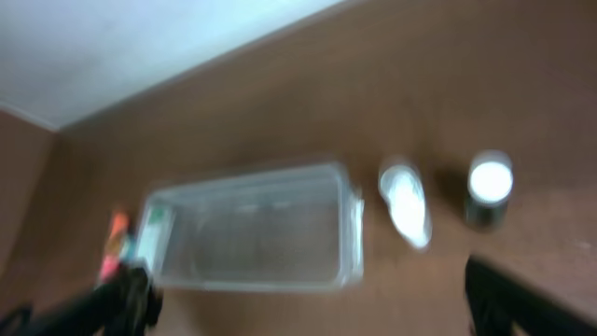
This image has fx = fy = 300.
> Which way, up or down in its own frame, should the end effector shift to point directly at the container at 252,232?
down
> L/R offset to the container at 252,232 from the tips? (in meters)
left: 0.069 meters
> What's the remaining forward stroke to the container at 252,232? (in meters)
0.310 meters
